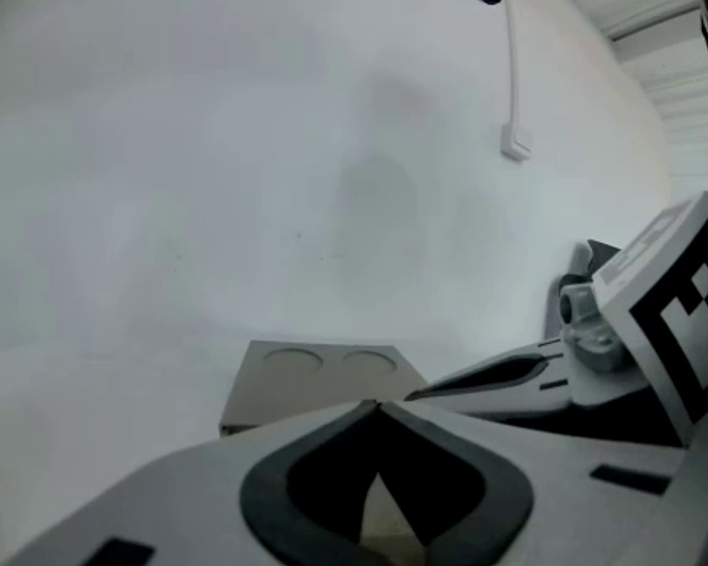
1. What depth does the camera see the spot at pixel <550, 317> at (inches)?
~27.0 in
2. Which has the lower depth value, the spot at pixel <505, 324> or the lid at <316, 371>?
the lid at <316, 371>
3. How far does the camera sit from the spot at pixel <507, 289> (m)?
~0.617 m
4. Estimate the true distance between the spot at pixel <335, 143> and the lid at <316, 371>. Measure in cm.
~44.0 cm
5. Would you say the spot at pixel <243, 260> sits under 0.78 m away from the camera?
yes
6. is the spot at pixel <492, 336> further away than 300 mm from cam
yes
